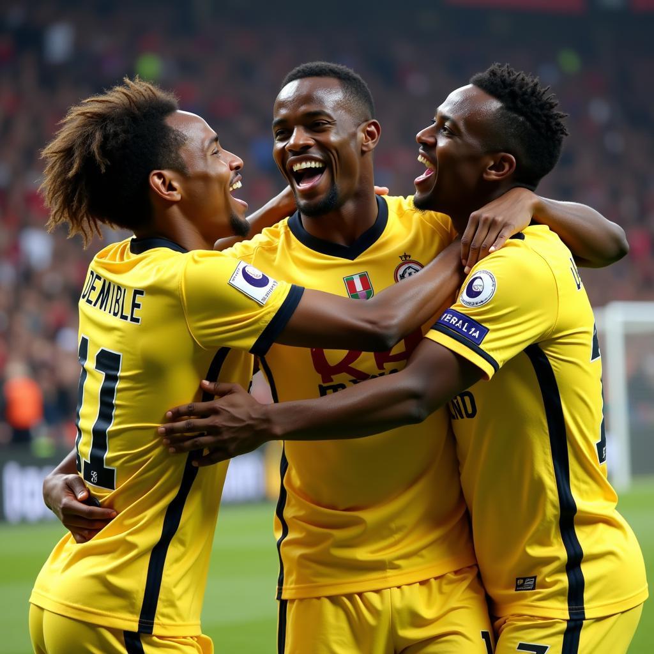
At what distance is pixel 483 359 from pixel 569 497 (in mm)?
582

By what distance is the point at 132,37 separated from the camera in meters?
22.8

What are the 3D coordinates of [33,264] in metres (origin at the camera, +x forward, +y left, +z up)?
(17.66, 5.03, 1.07)

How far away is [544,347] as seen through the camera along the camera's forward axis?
332 cm

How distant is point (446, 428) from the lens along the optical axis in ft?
11.7

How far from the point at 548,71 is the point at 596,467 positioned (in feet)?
82.2

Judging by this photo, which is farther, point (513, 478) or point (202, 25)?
point (202, 25)

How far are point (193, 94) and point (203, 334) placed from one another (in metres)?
20.0

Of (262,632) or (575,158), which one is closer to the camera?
(262,632)

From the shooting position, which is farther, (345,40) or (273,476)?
(345,40)

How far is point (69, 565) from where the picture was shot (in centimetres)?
328

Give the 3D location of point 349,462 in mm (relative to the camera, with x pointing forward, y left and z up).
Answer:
(3520, -75, -464)

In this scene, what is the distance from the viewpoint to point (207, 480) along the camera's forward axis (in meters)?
3.34

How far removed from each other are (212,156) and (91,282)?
63 centimetres

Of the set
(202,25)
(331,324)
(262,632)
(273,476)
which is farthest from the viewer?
(202,25)

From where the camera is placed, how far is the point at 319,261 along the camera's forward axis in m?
3.68

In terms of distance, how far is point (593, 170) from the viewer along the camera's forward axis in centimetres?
2488

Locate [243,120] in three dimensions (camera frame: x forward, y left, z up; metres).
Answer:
(22.38, 1.82, 4.49)

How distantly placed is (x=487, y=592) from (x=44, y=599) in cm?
146

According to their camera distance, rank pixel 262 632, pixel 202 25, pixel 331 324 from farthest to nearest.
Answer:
pixel 202 25 > pixel 262 632 > pixel 331 324

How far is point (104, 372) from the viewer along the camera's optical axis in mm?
3334

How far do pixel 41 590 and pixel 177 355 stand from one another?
882mm

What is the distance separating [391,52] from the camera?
85.0 feet
